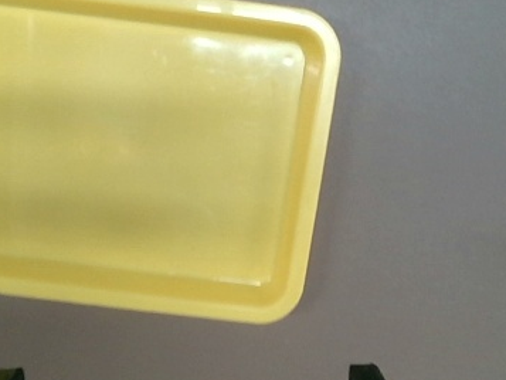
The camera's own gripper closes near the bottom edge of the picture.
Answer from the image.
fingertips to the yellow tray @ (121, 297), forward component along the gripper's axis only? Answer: Roughly 11.8 in.
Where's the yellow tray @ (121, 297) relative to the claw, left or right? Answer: left
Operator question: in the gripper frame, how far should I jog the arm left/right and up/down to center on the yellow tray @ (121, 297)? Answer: Left: 2.9 in / down: 3.1 in.
